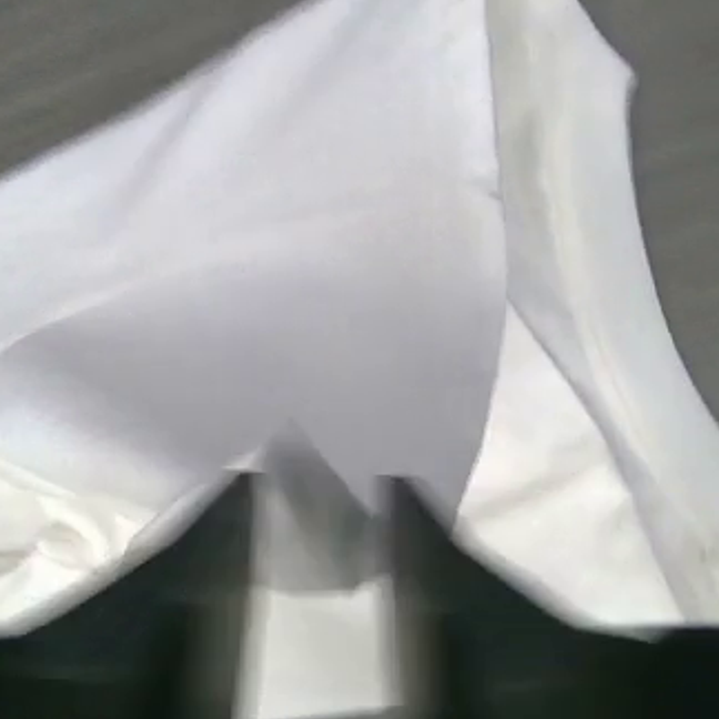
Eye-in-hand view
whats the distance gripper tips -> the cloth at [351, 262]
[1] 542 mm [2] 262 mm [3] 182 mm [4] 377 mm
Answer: 3
